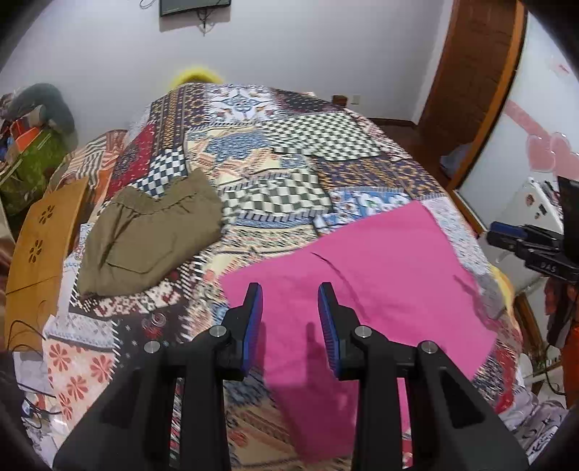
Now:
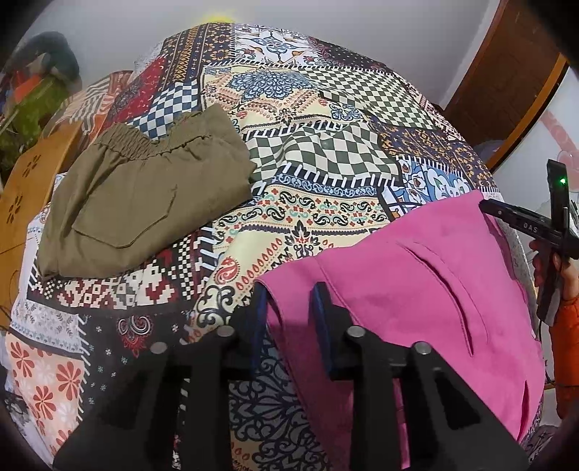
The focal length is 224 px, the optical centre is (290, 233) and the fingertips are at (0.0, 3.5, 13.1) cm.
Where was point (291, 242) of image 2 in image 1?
[246, 259]
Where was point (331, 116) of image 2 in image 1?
[281, 167]
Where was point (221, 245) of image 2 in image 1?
[206, 265]
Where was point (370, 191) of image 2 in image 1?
[305, 220]
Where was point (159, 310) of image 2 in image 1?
[171, 308]
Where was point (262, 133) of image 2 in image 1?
[231, 188]
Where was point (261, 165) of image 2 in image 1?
[230, 212]
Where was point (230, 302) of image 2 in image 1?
[211, 293]
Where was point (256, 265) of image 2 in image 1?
[225, 273]
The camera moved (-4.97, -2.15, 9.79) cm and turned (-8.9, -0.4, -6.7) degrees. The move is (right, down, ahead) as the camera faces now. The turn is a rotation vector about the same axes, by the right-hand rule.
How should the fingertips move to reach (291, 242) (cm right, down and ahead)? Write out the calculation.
In image 1: (246, 259)
Lens distortion: small
With the camera's turn undone = (246, 259) rotated by (8.9, 0.4, 6.7) degrees = (247, 219)
Shift in x = 247 - 291 = -44 px
Pixels from centre = 247 - 290 = -43 px
Depth = (focal length * move right - pixels from centre * move ahead) / shift = (224 * (-4.97) - (-43) * 9.79) / (-44) = (-1113.28 - (-420.97)) / (-44) = -692.31 / (-44) = 15.7 cm
Right of the camera = (x - centre x) * depth / focal length = (291 - 290) * 15.7 / 224 = 0.1 cm
Down from the camera = (y - centre y) * depth / focal length = (242 - 233) * 15.7 / 224 = 0.6 cm
Offset = (right, down, depth) - fingertips = (0.1, 0.6, 15.7) - (0.0, 3.5, 13.1) = (0.1, -2.9, 2.6) cm
Between the fingers? no
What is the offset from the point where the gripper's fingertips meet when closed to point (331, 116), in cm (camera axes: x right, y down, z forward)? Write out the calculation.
In image 1: (281, 167)
Lens distortion: too large to triangulate
Estimated depth ≈ 25.0 cm
Right of the camera ≈ 5.2 cm
Down from the camera ≈ -14.8 cm
Offset = (right, down, depth) - fingertips = (5.2, -14.8, 25.0) - (0.0, 3.5, 13.1) = (5.2, -18.3, 11.9) cm
Between the fingers? no
